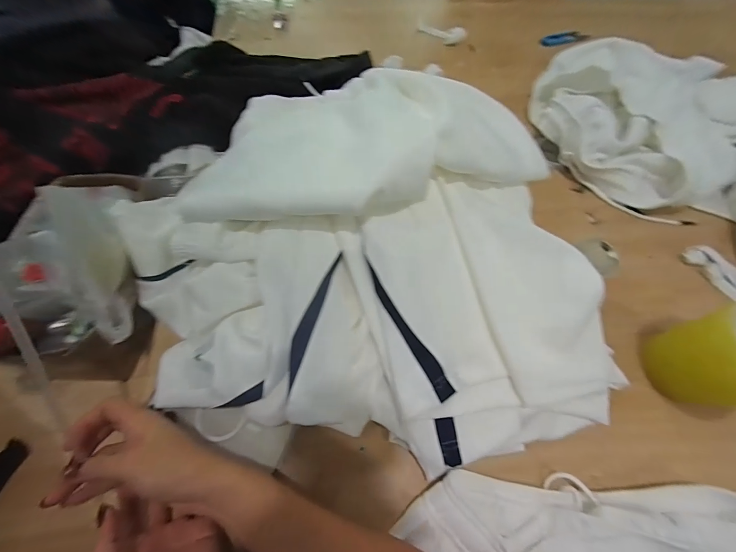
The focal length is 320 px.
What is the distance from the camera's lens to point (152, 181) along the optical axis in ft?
1.465

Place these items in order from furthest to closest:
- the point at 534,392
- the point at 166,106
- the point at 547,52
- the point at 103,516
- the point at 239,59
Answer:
the point at 547,52, the point at 239,59, the point at 166,106, the point at 534,392, the point at 103,516

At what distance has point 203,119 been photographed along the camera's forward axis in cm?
46.2

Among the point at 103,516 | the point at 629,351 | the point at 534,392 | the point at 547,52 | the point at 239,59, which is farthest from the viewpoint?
the point at 547,52

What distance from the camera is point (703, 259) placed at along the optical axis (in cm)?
45.4

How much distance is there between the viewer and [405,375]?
0.334 m

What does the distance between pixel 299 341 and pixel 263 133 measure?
26.6 cm

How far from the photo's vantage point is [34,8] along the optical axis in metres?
0.563

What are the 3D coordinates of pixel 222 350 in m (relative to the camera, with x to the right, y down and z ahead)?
(-0.155, 0.080, 0.340)

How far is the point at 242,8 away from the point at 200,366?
0.735 meters

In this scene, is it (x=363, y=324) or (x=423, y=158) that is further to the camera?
(x=363, y=324)

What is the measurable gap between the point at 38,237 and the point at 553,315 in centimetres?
53.0

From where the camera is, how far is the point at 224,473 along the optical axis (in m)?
0.265

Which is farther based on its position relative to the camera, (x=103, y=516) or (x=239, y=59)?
(x=239, y=59)

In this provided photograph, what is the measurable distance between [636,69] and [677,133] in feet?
0.427

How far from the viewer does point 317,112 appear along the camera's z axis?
15.83 inches

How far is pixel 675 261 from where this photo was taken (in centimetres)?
45.9

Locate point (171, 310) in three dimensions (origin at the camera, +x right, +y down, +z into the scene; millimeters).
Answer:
(-231, 40, 377)

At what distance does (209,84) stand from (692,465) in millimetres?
772

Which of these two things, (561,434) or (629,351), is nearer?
(561,434)

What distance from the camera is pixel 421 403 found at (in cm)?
32.7

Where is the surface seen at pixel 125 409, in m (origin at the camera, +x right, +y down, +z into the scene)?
(-0.215, 0.118, 0.284)

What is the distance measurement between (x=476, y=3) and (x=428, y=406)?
844 mm
